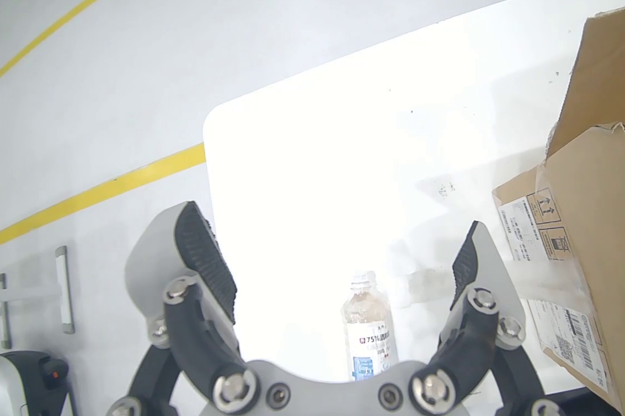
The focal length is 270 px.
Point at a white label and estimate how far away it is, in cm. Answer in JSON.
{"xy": [369, 340], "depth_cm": 34.2}
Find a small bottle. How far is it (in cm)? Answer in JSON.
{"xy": [367, 318], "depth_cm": 35.6}
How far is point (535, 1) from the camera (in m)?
0.396
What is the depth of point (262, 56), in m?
1.212
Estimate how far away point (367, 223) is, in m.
0.426
